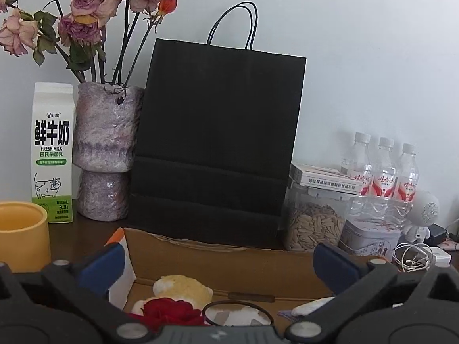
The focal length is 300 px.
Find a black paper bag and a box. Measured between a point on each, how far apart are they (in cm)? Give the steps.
Black paper bag: pixel (220, 115), depth ~ 46.5 cm
Box: pixel (308, 176), depth ~ 41.3 cm
Offset across the image ~ 15.9 cm
Depth offset = 46.5 - 41.3 = 5.2 cm
Straight-line distance = sqrt(offset across the image**2 + depth offset**2) = sqrt(15.9**2 + 5.2**2) = 16.7 cm
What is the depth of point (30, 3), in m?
0.516
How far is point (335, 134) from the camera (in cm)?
57.3
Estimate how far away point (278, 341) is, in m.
0.055
